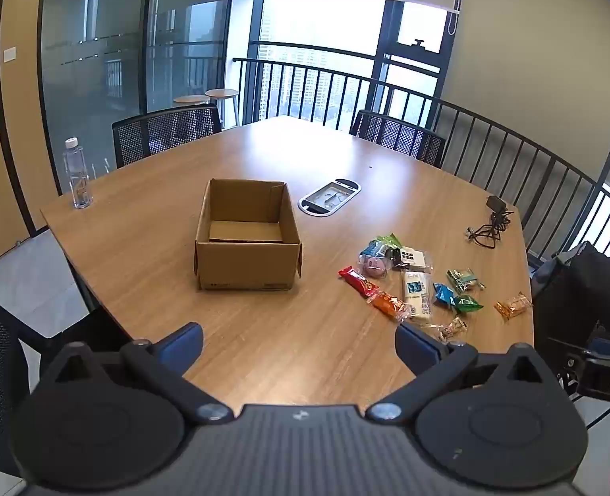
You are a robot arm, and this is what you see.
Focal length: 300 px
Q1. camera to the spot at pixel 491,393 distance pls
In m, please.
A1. About 0.058 m.

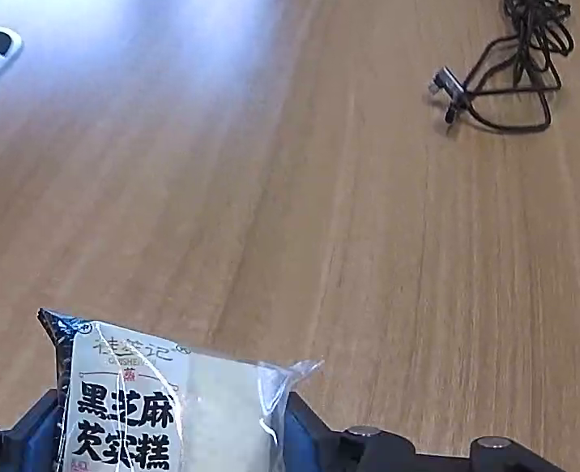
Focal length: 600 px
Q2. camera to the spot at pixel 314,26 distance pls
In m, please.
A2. About 0.495 m.

